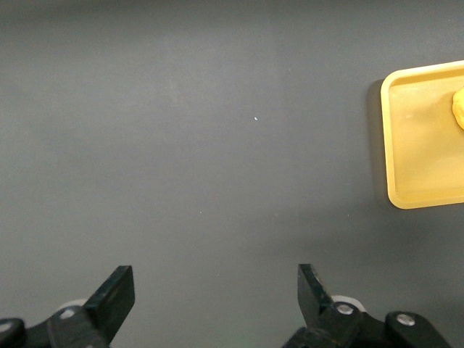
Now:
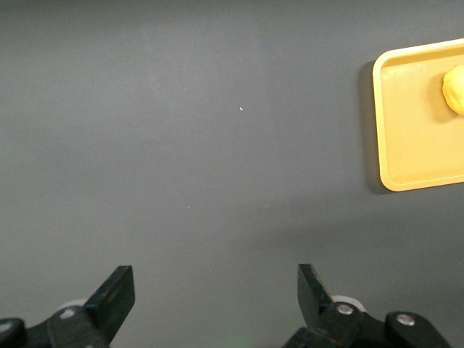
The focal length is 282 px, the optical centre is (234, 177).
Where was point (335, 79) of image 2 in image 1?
[347, 94]
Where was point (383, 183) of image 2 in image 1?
[390, 200]
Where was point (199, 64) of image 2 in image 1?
[216, 75]
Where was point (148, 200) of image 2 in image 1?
[161, 202]
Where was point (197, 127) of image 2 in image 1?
[211, 135]
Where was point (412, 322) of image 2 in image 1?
on the gripper
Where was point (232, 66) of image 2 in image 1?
[248, 78]
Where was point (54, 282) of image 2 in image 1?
[65, 277]
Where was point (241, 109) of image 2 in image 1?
[255, 118]
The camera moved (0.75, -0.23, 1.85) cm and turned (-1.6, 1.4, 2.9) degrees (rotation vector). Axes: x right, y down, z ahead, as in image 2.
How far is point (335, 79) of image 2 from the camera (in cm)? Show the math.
In image 1: (347, 94)
Lens distortion: small
Without the rotation = (347, 94) rotated by (1.6, -1.4, -2.9) degrees = (336, 81)
Parallax in y = 81 − 79 = 2 px, too small to triangulate
Depth ≈ 53.5 cm
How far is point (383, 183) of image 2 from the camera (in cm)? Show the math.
In image 1: (390, 200)
Lens distortion: small
Without the rotation = (390, 200) rotated by (1.6, -1.4, -2.9) degrees = (382, 184)
Parallax in x = 382 − 383 = -1 px, too small to triangulate
Depth ≈ 55.0 cm
